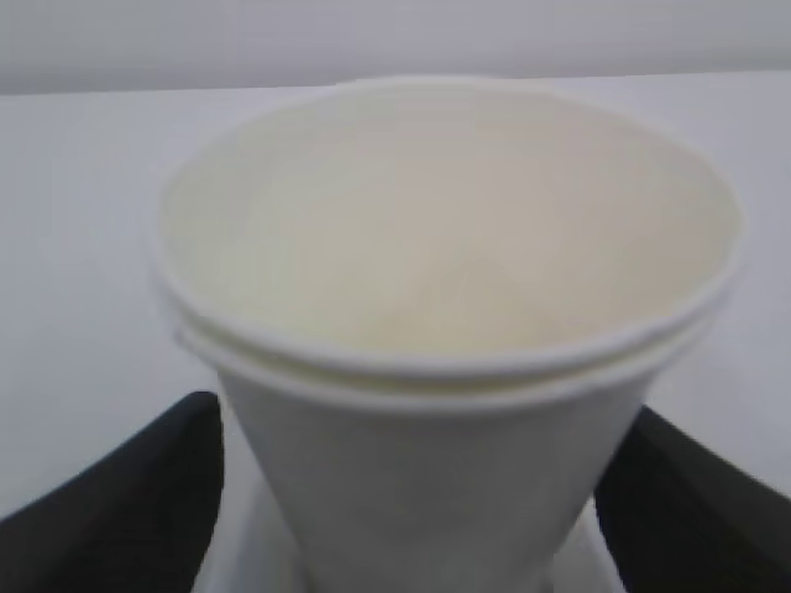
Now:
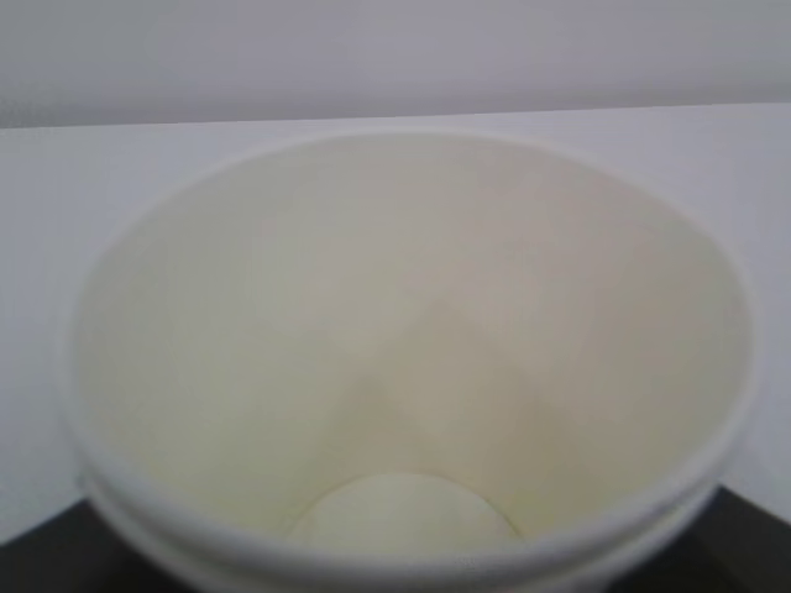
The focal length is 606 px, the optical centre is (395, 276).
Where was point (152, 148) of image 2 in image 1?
[159, 113]
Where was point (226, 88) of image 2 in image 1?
[229, 55]
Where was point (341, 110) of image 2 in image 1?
[341, 77]
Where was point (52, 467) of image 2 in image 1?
[80, 394]
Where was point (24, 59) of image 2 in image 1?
[32, 27]
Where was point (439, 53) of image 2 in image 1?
[436, 21]
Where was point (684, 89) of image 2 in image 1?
[674, 57]
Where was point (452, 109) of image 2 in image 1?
[449, 76]
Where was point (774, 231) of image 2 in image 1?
[751, 189]
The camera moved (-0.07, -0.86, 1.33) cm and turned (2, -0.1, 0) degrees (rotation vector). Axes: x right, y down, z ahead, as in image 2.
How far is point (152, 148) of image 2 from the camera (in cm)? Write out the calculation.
Same point in image 1: (159, 113)
Lens distortion: small
Without the rotation = (159, 113) rotated by (-2, 0.1, 0) degrees = (162, 136)
Shift in y = 136 - 148 = -12 px
Pixels from centre = 136 - 276 = -140 px
Depth = (focal length * move down - pixels from centre * move ahead) / shift = (606 * (-0.86) - (-140) * 1.33) / (-12) = (-521.16 - (-186.2)) / (-12) = -334.96 / (-12) = 27.9 cm
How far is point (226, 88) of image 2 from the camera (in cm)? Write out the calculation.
Same point in image 1: (229, 55)
Lens distortion: small
Without the rotation = (229, 55) rotated by (-2, 0.1, 0) degrees = (232, 79)
Shift in y = 79 - 88 = -9 px, too small to triangulate
Depth ≈ 31.9 cm
